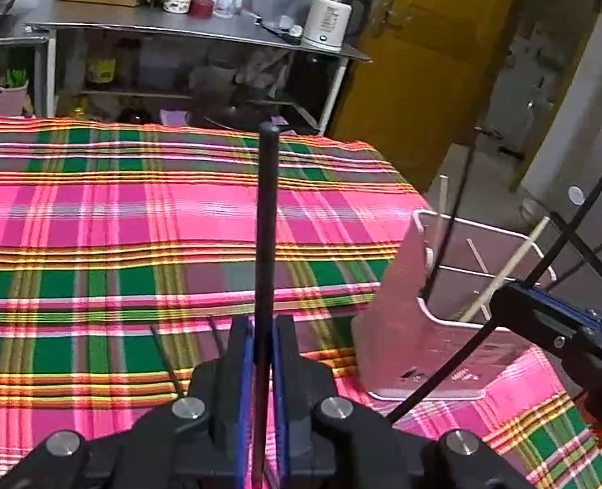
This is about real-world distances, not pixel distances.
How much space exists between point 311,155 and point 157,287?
393 millimetres

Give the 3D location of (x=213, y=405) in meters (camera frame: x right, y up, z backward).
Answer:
(-0.018, -0.035, -0.082)

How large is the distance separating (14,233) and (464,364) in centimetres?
44.9

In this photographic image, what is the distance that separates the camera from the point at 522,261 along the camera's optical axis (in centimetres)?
36.4

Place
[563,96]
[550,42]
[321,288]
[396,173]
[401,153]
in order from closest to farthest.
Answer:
[321,288], [396,173], [401,153], [563,96], [550,42]

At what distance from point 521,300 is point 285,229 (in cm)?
34.5

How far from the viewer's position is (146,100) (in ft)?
4.785

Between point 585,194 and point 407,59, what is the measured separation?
0.961m

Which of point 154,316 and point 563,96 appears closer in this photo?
point 154,316

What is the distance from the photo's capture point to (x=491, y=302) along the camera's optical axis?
17.1cm

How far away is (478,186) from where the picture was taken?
271.3cm

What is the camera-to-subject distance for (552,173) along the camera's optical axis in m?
2.600

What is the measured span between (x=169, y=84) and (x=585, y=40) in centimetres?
278.7

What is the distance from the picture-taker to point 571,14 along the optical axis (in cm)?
246.5

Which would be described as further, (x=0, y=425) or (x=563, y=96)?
(x=563, y=96)

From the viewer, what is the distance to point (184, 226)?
42.6 cm

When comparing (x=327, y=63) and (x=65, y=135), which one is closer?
(x=65, y=135)

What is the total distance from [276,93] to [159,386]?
1.588m

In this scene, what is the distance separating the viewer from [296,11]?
1.360 meters

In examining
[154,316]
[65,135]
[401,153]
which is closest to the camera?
[154,316]

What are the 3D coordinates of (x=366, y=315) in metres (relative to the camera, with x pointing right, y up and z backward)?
(0.063, -0.068, -0.386)

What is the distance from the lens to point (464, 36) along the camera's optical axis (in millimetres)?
1633

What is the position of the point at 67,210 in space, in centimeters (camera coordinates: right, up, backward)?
(-25.3, 3.5, -39.1)
